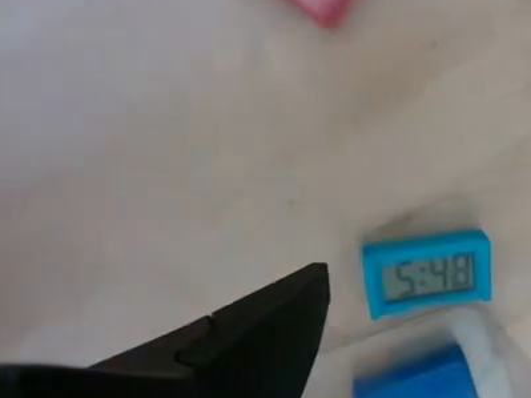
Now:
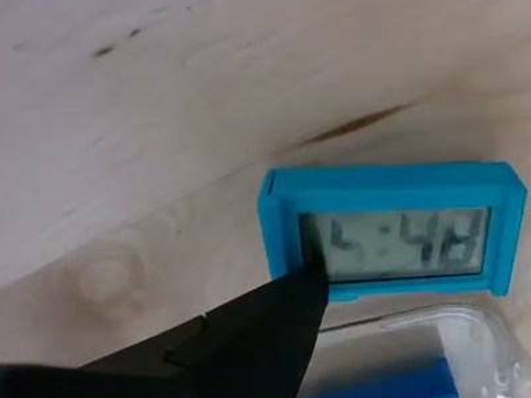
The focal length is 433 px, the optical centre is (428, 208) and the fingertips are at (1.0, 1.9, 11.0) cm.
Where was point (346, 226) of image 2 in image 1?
[404, 269]
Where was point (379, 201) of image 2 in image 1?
[418, 255]
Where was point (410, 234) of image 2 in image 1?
[435, 271]
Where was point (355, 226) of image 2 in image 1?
[408, 269]
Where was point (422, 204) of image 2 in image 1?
[439, 254]
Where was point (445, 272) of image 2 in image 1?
[455, 289]
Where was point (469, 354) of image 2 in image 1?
[473, 337]
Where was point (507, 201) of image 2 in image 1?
[481, 248]
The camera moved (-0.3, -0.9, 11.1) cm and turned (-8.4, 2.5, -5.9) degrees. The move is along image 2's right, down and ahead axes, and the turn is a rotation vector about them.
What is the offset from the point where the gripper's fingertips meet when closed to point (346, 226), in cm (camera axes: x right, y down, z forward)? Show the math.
In image 1: (404, 269)
Lens distortion: small
Corrected for the turn = (404, 269) rotated by (8.4, -2.5, 5.9) degrees = (382, 202)
Parallax in x = 382 − 346 = 36 px
Pixels from centre = 382 − 428 = -46 px
Depth = (focal length × move right − pixels from centre × move ahead) / parallax = (433 × (-0.3) − (-46) × 11.1) / 36 = (-129.9 − (-510.6)) / 36 = 380.7 / 36 = 10.6 cm
Right of the camera = (x − centre x) × depth / focal length = (346 − 428) × 10.6 / 433 = -2.0 cm
Down from the camera = (y − centre y) × depth / focal length = (226 − 208) × 10.6 / 433 = 0.4 cm
From the fingertips = (right, down, depth) − fingertips = (-2.0, 0.4, 10.6) − (1.0, 1.9, 11.0) = (-3.0, -1.5, -0.4) cm
Would the fingertips close on that exact spot? maybe
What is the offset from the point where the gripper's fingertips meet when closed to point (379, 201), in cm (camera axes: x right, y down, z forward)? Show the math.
In image 1: (418, 255)
Lens distortion: small
Corrected for the turn = (418, 255) rotated by (8.4, -2.5, 5.9) degrees = (398, 189)
Parallax in x = 398 − 379 = 19 px
Pixels from centre = 398 − 428 = -30 px
Depth = (focal length × move right − pixels from centre × move ahead) / parallax = (433 × (-0.3) − (-30) × 11.1) / 19 = (-129.9 − (-333)) / 19 = 203.1 / 19 = 10.7 cm
Right of the camera = (x − centre x) × depth / focal length = (379 − 428) × 10.7 / 433 = -1.2 cm
Down from the camera = (y − centre y) × depth / focal length = (201 − 208) × 10.7 / 433 = -0.2 cm
From the fingertips = (right, down, depth) − fingertips = (-1.2, -0.2, 10.7) − (1.0, 1.9, 11.0) = (-2.2, -2.1, -0.3) cm
Would the fingertips close on that exact spot? no
